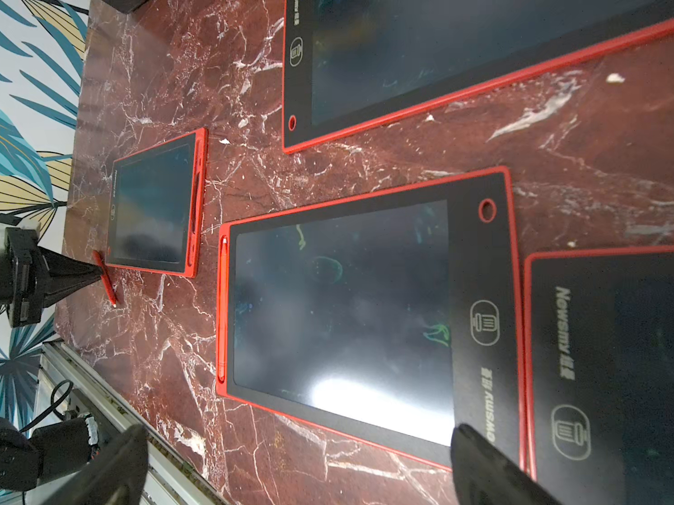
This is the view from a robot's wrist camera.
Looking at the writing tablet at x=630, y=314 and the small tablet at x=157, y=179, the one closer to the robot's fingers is the writing tablet.
